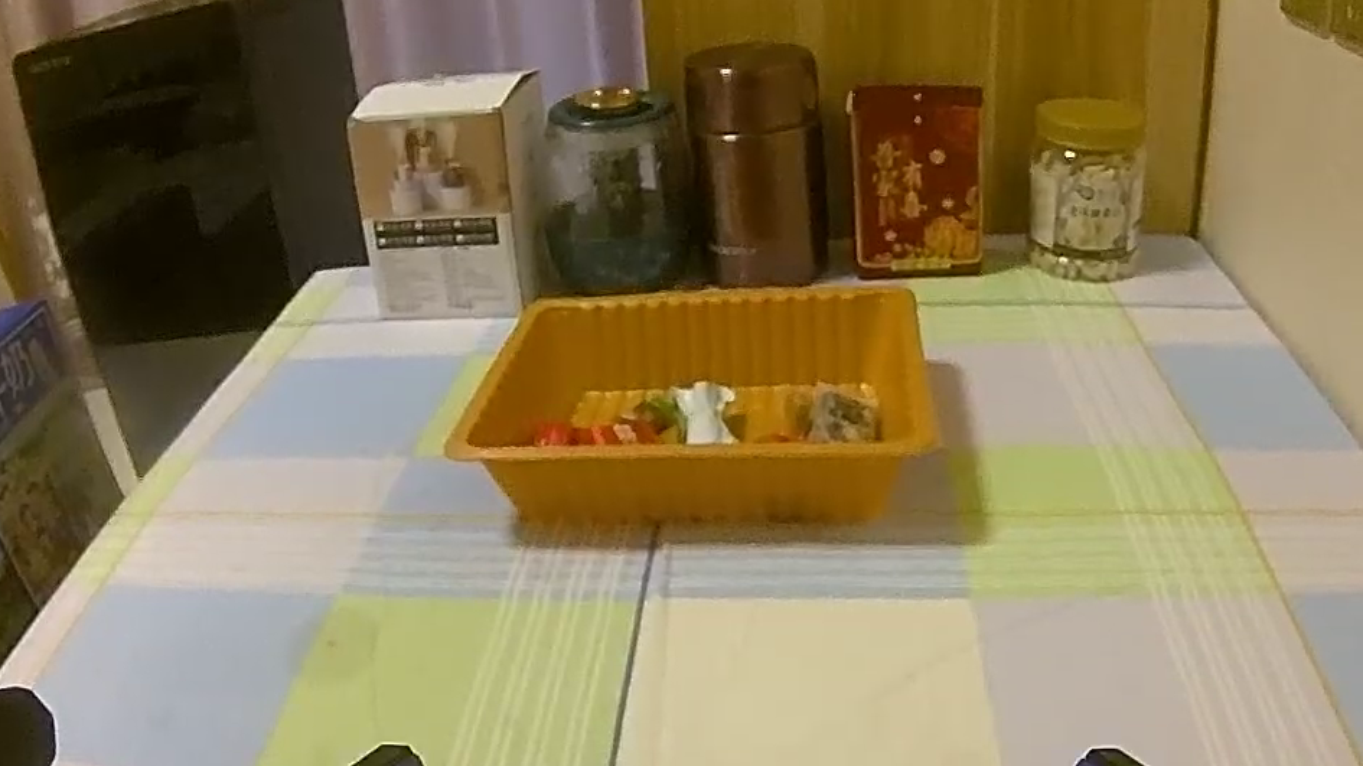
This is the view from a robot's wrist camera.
range to the orange tray:
30 in
the orange tray measured width:
11 in
